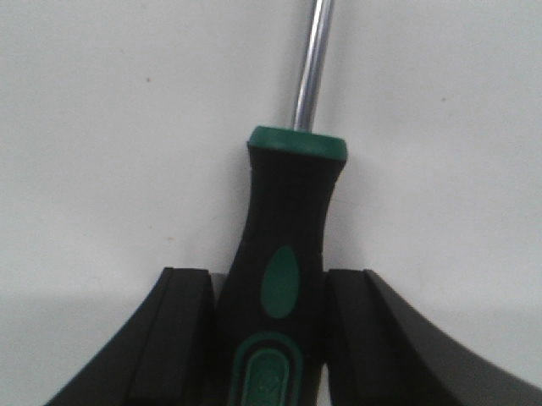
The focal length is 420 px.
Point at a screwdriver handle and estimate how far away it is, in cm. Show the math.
Pixel: (269, 309)
Edges: (233, 264), (324, 275)
Apparent span = sqrt((324 - 233)^2 + (275 - 264)^2) = 92 px
True span: about 2.2 cm
Depth = focal length * true span / apparent span = 420 * 2.2 / 92 = 10.0 cm
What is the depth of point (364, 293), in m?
0.10
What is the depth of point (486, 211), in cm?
12.6
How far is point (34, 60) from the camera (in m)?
0.12
